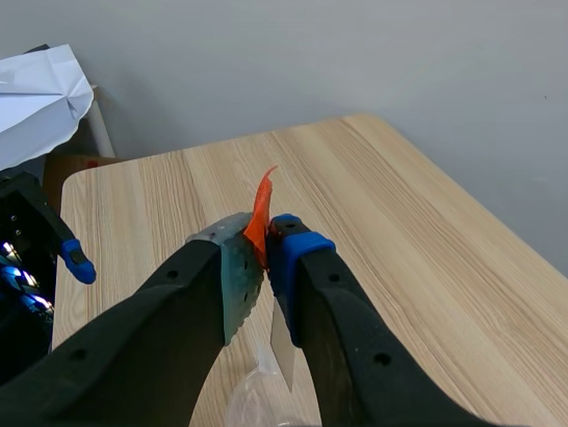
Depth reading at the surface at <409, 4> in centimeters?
70.1
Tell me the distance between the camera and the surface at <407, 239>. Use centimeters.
56.1
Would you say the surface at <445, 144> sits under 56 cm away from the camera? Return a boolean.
false
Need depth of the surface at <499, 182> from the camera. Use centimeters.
86.8
